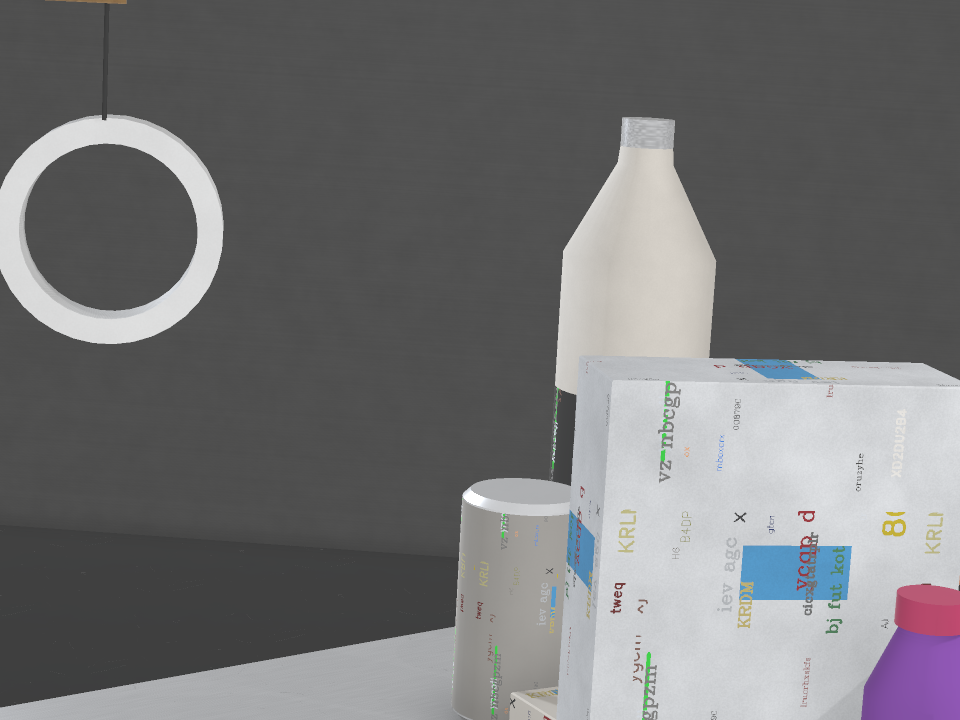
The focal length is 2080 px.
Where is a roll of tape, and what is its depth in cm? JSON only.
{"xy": [76, 314], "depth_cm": 90.1}
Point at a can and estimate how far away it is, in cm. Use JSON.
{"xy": [509, 593], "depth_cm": 106.0}
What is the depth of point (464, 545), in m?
1.076
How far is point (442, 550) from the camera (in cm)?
415.9
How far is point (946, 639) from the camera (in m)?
0.851
